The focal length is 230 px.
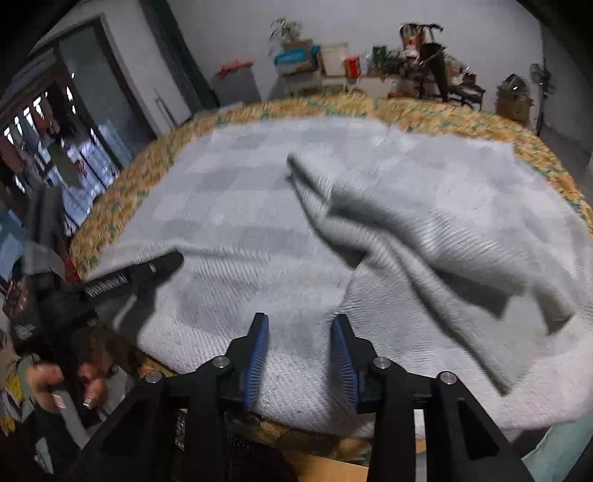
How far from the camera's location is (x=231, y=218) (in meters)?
0.218

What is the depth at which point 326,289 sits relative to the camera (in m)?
0.152

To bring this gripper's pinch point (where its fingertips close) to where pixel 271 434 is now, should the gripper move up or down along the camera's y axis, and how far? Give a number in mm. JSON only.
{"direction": "down", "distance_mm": 75}

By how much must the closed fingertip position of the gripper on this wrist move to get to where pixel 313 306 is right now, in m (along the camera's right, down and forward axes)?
(0.009, -0.006, 0.017)

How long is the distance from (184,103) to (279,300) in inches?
121.81

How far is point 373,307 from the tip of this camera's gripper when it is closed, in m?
0.046

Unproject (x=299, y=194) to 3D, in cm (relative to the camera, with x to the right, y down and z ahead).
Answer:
(0.2, -6.0, 20.8)

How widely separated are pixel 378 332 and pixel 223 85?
10.158ft

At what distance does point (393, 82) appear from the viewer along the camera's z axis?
1.473 metres

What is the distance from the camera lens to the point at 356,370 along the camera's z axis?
0.077m

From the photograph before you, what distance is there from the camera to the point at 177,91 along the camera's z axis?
6.321ft

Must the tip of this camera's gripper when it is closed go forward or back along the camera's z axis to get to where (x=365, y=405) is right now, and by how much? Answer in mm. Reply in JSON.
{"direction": "back", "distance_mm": 64}

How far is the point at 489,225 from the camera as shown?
12.7 cm

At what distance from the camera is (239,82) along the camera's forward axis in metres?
2.072

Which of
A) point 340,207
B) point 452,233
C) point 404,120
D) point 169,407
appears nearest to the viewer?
point 169,407

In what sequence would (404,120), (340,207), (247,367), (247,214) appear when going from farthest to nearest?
(404,120)
(247,214)
(340,207)
(247,367)

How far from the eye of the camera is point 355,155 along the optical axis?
21.1cm

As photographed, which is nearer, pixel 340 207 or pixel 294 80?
pixel 340 207

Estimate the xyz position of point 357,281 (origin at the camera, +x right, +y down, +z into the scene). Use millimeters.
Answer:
(38, 14, 142)

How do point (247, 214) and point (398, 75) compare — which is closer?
point (247, 214)

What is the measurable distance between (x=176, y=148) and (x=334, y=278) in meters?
0.529

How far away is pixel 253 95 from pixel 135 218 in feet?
9.126

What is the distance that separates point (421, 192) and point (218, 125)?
1.454ft

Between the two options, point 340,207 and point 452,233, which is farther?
point 340,207

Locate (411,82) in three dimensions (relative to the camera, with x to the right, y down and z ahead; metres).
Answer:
(0.972, -1.500, 1.319)

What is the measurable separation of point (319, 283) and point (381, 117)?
0.322 metres

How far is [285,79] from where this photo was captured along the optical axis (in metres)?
1.643
